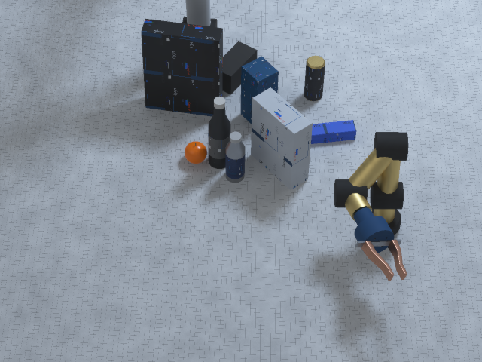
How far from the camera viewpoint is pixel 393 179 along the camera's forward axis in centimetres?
320.7

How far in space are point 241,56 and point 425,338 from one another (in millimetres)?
1010

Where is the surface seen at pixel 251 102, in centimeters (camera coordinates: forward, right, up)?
(351.3, 3.0, 21.4)

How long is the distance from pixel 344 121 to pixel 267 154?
261 mm

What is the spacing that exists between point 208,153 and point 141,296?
0.473m

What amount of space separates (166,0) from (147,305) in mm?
1131

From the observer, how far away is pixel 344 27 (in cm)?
384.7

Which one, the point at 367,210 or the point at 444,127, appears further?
the point at 444,127

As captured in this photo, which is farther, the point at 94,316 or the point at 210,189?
the point at 210,189

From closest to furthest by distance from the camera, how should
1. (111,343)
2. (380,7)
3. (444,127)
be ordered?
(111,343) < (444,127) < (380,7)

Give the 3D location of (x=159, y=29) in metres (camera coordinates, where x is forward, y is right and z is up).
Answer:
(3.404, -0.216, 0.399)

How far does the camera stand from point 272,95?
10.984 ft

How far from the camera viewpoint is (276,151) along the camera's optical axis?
338.0cm

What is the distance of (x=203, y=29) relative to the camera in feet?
11.182

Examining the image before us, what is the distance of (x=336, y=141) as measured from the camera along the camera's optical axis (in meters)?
3.541

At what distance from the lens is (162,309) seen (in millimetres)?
3165

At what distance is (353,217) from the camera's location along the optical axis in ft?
10.369
